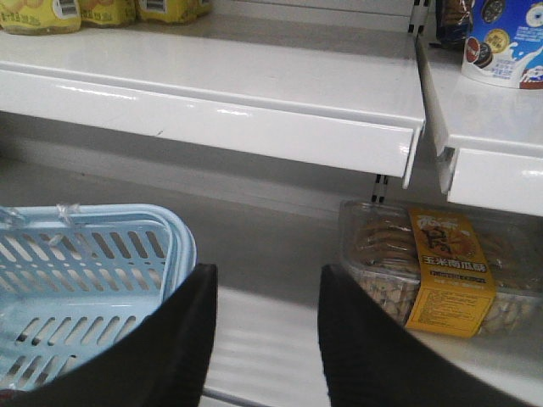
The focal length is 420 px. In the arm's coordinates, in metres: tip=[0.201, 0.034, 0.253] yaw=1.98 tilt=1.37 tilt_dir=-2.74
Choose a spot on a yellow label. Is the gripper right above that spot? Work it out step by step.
Yellow label: pixel (433, 271)
Going straight down, the gripper lands: below the picture
Error right in the picture ≈ 0.181 m
Error up in the picture ≈ 0.240 m
Picture right, in the arm's axes = (cos(yaw), sin(yaw)) = (cos(1.98), sin(1.98)) = (-0.398, 0.917)
Picture up, in the arm's axes = (-sin(yaw), cos(yaw)) = (-0.917, -0.398)
Move = error right × picture right + error up × picture up = 0.181 × (-0.398, 0.917) + 0.240 × (-0.917, -0.398) = (-0.292, 0.070) m
New position = tip + move = (0.201, 0.034) + (-0.292, 0.070) = (-0.091, 0.104) m
Length of the move = √((-0.292)² + 0.070²) = 0.300 m
Lined up (within 0.02 m)? 0.300 ≥ 0.02, so no
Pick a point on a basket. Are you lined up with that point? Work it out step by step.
Basket: pixel (102, 253)
Going straight down, the gripper lands: below the picture
Error right in the picture ≈ -0.157 m
Error up in the picture ≈ 0.236 m
Picture right, in the arm's axes = (cos(yaw), sin(yaw)) = (cos(1.98), sin(1.98)) = (-0.398, 0.917)
Picture up, in the arm's axes = (-sin(yaw), cos(yaw)) = (-0.917, -0.398)
Move = error right × picture right + error up × picture up = -0.157 × (-0.398, 0.917) + 0.236 × (-0.917, -0.398) = (-0.154, -0.238) m
New position = tip + move = (0.201, 0.034) + (-0.154, -0.238) = (0.047, -0.204) m
Length of the move = √((-0.154)² + (-0.238)²) = 0.283 m
Lined up (within 0.02 m)? 0.283 ≥ 0.02, so no
